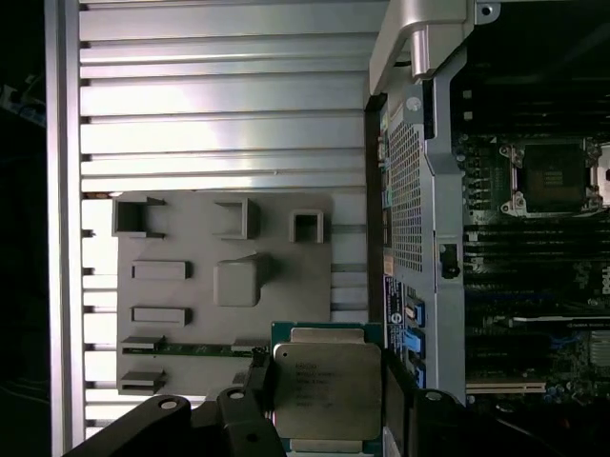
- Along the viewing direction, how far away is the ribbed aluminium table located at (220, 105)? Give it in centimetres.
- The depth is 38.8 centimetres.
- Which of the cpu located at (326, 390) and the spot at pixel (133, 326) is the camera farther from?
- The spot at pixel (133, 326).
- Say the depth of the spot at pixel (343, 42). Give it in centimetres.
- I'd estimate 38.3 centimetres.
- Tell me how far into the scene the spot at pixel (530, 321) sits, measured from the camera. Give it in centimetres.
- Depth: 29.5 centimetres.
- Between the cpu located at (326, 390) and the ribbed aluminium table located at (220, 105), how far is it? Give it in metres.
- Close to 0.326 metres.
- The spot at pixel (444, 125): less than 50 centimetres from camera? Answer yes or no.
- yes
